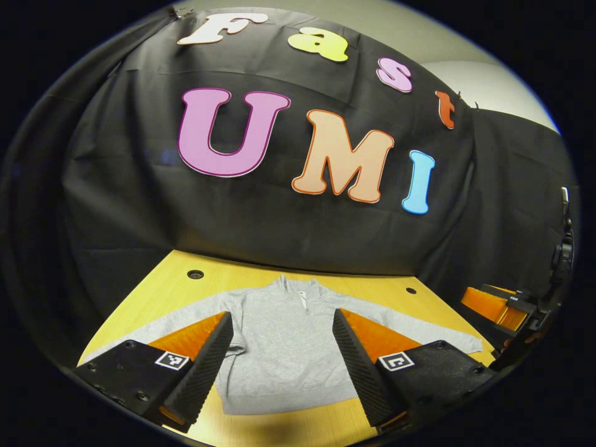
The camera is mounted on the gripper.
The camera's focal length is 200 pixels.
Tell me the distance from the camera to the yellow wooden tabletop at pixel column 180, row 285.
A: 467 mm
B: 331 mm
A
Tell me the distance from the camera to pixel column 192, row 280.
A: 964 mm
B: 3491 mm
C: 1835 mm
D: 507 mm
D
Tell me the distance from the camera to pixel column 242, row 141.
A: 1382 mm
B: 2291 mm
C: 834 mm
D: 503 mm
D
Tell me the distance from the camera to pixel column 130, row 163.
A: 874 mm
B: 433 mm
B
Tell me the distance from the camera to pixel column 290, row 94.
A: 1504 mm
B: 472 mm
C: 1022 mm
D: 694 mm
B
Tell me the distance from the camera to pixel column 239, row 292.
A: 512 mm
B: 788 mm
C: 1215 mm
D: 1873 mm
A
